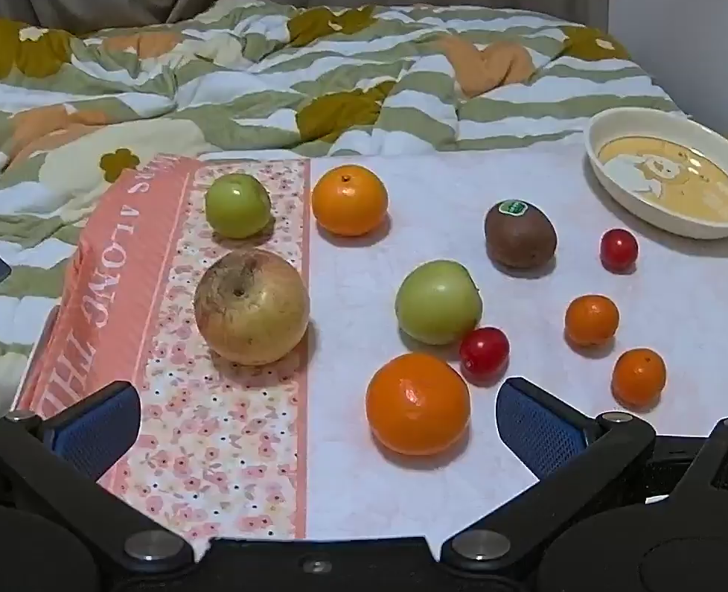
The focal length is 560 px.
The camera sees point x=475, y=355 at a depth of 334 mm.
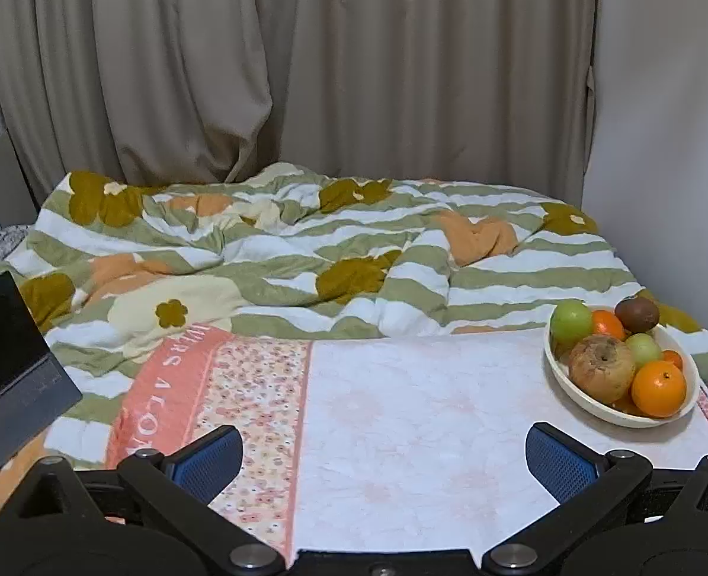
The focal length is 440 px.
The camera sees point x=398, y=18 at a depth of 1260 mm.
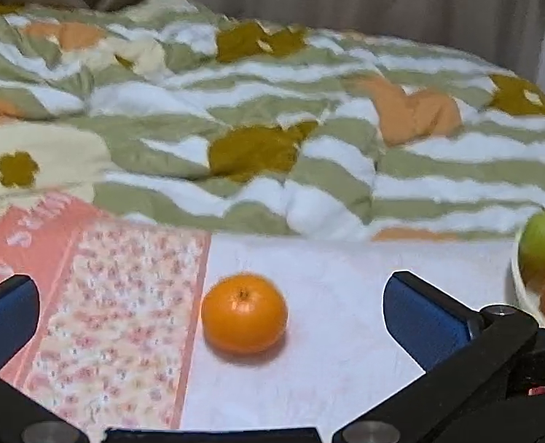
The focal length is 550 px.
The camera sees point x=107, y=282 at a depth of 419 mm.
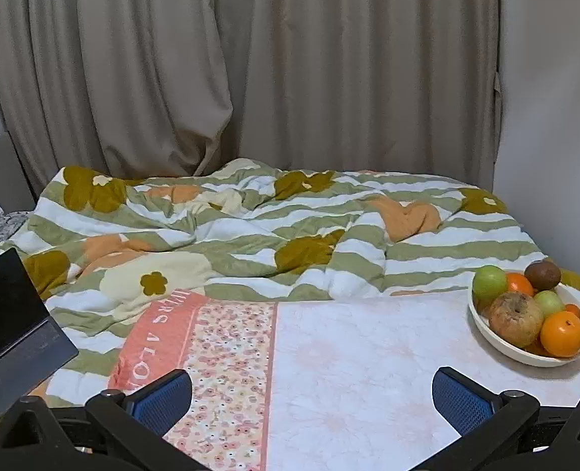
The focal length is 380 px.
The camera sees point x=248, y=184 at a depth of 1320 mm.
